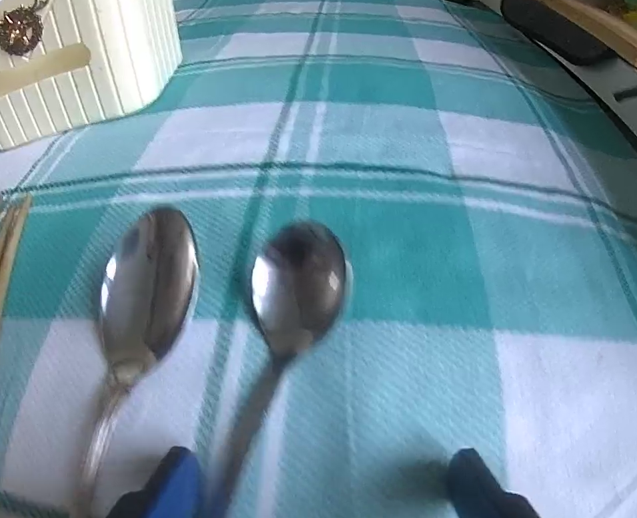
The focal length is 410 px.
How far apart, point to point, are the spot at pixel <106, 410> and the spot at pixel <207, 39>?
[a] 21.8 cm
[b] 38.8 cm
=> b
How far apart, point to point, are the spot at pixel <296, 236> and the spot at pixel <158, 408>?
[a] 7.5 cm
[b] 3.1 cm
[c] 11.6 cm
[d] 4.8 cm
=> a
How far apart, point to point, are the spot at pixel <43, 205> and the spot at pixel <237, 73>?
[a] 18.1 cm
[b] 53.5 cm
[c] 31.1 cm
=> a
Estimate the distance from the camera to the spot at pixel <158, 408>.
[a] 12.3 cm
[b] 5.7 cm
[c] 26.5 cm
[d] 57.2 cm
=> a
depth from camera for the spot at pixel <237, 73>
[a] 30.5 cm
[b] 4.6 cm
[c] 16.2 cm
[d] 8.6 cm
=> a
